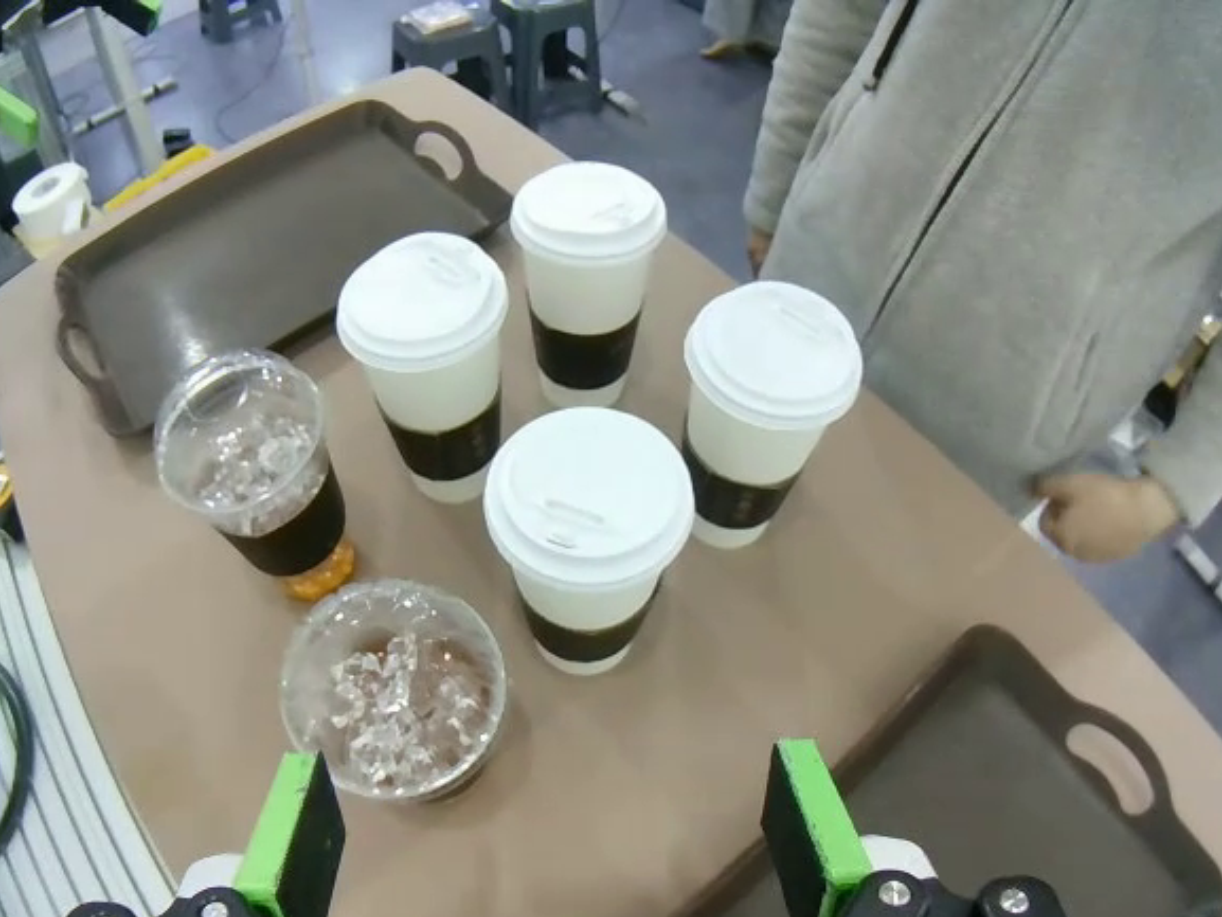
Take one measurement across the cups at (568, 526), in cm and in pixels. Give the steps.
True size: about 8.4 cm
Opposite edges: (486, 483), (662, 576)
Apparent size = sqrt((662 - 486)^2 + (576 - 483)^2) = 199 px
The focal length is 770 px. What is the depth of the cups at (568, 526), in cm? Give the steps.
Depth = focal length * true size / apparent size = 770 * 8.4 / 199 = 32.5 cm
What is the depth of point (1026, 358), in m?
0.519
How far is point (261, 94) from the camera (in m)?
2.334
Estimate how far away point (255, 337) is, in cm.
56.1
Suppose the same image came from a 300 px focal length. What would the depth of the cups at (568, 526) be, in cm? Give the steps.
Depth = focal length * true size / apparent size = 300 * 8.4 / 199 = 12.7 cm
